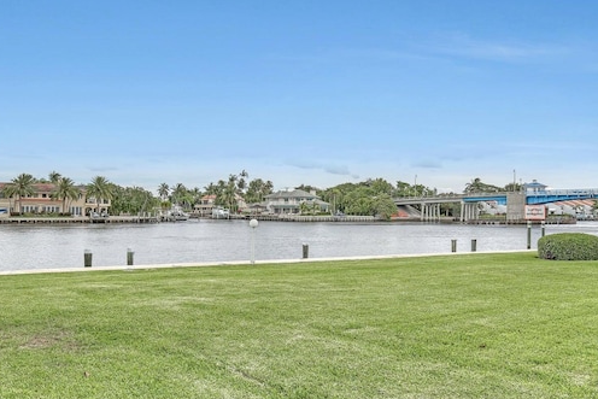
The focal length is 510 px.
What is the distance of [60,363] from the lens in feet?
15.7

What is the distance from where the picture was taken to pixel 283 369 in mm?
4614

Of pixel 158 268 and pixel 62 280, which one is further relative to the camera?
pixel 158 268

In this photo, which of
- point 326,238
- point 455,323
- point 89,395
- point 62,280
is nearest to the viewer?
point 89,395

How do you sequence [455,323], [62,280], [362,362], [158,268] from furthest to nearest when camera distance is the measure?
[158,268], [62,280], [455,323], [362,362]

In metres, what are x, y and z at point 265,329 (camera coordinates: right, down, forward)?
(-0.40, 1.58, 6.17)

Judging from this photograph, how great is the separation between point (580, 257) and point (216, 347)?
12.7 meters

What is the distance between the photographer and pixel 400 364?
473 centimetres

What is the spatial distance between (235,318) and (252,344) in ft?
4.44

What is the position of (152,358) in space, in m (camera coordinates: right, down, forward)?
(-1.41, 1.54, 4.95)

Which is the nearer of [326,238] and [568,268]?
[568,268]

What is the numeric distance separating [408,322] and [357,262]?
9.25m

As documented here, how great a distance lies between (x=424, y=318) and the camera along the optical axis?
672cm

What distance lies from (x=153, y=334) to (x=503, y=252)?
54.9 ft

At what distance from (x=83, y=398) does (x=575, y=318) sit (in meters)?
5.93

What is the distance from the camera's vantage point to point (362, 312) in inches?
284

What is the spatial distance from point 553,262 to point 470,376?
11314mm

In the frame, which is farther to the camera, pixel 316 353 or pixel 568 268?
pixel 568 268

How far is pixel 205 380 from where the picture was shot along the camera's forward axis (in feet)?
14.2

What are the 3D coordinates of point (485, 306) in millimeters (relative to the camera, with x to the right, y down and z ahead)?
(2784, 1606, 7542)

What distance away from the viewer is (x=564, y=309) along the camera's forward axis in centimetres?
730

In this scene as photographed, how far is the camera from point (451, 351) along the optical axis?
5136 millimetres

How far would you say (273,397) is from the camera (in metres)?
3.95
